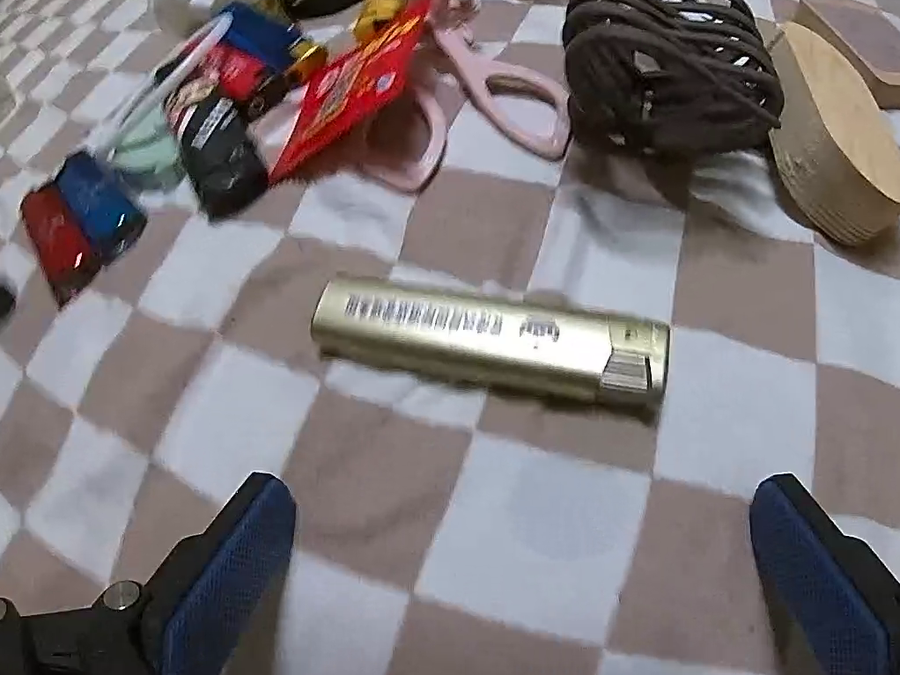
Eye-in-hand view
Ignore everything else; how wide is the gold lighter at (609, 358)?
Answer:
about 19 mm
